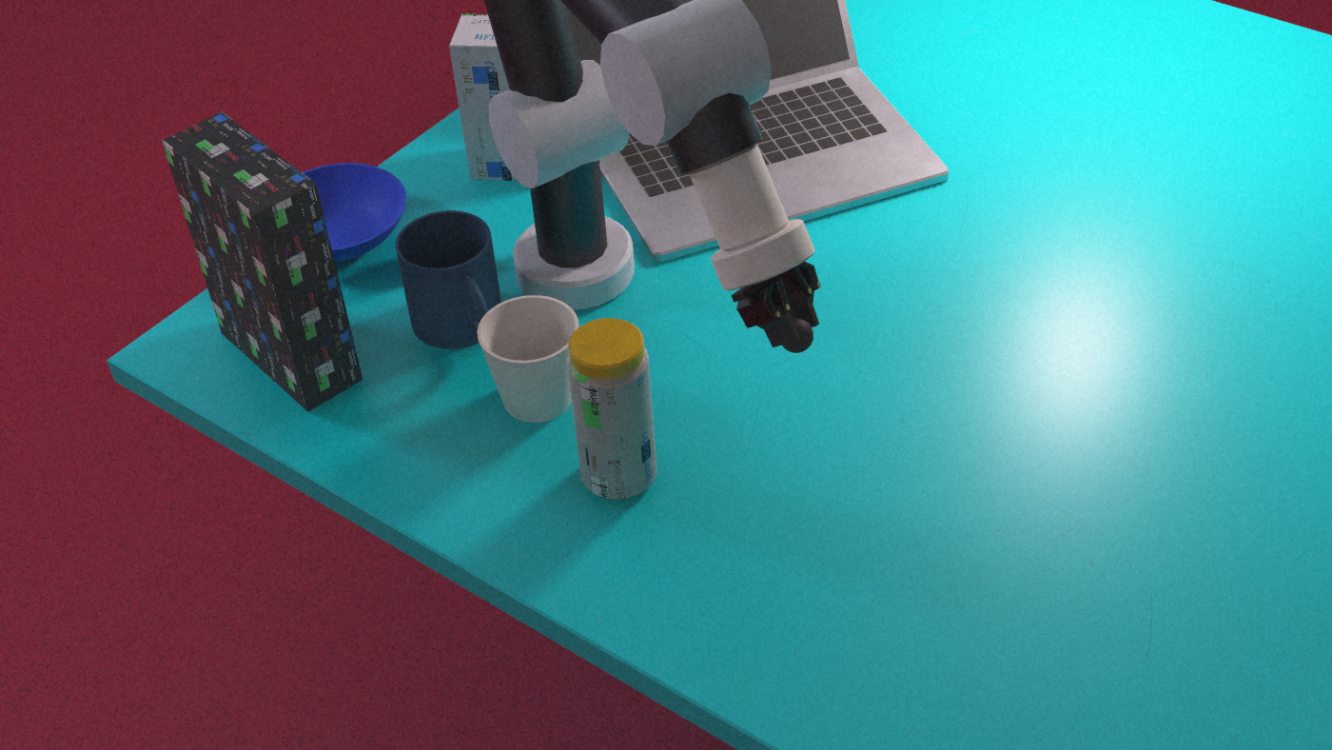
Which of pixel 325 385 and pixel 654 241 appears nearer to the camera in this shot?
pixel 325 385

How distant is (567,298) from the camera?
155.7 centimetres

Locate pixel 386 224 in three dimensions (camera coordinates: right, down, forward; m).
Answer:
(-0.277, -0.150, 1.666)

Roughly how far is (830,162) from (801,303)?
458mm

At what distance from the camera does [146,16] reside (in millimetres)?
3177

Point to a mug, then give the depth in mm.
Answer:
[451,290], 1494 mm

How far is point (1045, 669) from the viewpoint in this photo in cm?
124.7

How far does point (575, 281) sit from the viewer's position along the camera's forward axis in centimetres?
154.8

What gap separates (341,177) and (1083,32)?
835 mm

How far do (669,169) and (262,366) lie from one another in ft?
1.502

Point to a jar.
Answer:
[612, 407]

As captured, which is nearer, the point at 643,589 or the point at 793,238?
the point at 793,238

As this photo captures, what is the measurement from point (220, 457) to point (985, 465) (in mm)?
1261

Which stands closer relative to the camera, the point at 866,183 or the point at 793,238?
the point at 793,238

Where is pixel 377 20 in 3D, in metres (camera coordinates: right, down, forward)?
(-0.538, -0.660, 3.125)

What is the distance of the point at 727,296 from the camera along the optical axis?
1.576 m

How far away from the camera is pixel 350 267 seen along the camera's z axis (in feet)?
5.364

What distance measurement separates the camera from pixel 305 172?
1.685 metres

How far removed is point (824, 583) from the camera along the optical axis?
1.317 metres
